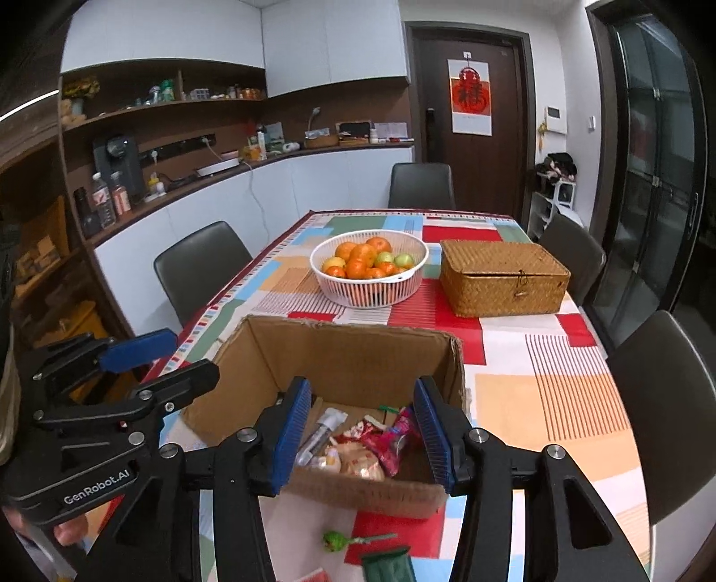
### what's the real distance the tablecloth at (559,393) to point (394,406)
Between the tablecloth at (559,393) and point (394,406), the distance is 26.0 cm.

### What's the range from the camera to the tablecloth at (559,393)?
In this image, the depth of the tablecloth at (559,393) is roughly 32.7 cm.

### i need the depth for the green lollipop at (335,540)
The camera depth at the green lollipop at (335,540) is 20.2 cm.

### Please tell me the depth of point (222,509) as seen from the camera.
Point (222,509) appears at a camera distance of 4.5 cm.

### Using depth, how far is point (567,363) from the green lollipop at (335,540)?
The distance separating point (567,363) and the green lollipop at (335,540) is roughly 43.6 cm.

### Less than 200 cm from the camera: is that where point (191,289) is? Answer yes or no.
yes

